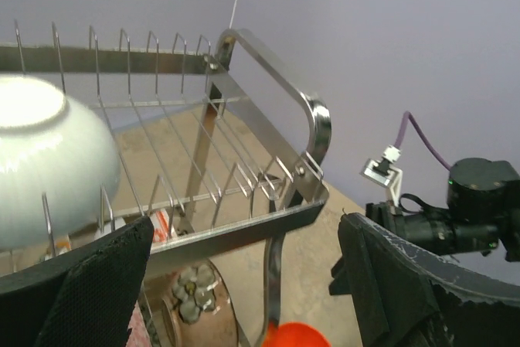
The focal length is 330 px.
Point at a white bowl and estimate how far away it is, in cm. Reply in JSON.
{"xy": [26, 145], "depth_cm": 18.2}
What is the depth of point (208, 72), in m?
0.412
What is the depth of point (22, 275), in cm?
8.5
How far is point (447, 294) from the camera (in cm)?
7.2
